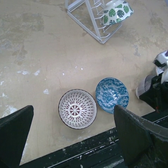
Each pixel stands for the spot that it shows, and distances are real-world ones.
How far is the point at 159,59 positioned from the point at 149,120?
28.4 cm

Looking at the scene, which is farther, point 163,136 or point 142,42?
point 142,42

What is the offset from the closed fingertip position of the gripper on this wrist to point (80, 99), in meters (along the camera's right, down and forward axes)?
(0.002, 0.024, 0.286)

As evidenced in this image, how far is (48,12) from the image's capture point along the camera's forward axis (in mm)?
527

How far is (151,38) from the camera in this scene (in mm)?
657

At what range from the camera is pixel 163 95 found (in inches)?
13.71

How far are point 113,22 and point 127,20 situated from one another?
0.714ft

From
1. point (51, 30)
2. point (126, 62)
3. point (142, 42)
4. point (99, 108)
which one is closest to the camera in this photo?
point (99, 108)

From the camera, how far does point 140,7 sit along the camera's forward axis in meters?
0.701

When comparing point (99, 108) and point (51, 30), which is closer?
point (99, 108)

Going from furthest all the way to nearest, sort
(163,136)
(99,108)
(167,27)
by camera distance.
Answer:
(167,27), (99,108), (163,136)

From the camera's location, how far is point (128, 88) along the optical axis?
1.740 feet

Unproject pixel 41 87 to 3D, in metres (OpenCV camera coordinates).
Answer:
(-0.137, 0.012, 0.434)

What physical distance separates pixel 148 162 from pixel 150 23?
76.5 cm

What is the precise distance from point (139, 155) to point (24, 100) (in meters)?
0.388

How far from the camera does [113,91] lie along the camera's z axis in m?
0.489

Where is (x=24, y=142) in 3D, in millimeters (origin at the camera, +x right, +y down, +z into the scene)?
(-55, 54, 122)

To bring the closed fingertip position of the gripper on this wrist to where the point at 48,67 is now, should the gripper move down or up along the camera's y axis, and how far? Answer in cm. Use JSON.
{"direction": "up", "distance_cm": 8.1}

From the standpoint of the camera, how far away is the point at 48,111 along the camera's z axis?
419 millimetres

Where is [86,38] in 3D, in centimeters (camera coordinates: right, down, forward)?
(0.7, -18.1, 54.2)

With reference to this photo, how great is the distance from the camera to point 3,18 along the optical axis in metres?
0.463

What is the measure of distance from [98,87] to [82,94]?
6.3 cm

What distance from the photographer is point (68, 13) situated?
54.7 centimetres

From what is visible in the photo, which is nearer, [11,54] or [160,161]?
[160,161]

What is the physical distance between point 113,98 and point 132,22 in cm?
39.8

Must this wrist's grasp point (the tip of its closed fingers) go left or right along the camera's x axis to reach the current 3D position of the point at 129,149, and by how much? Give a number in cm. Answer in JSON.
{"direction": "right", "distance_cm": 4.6}

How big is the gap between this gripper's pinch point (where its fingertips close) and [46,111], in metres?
0.295
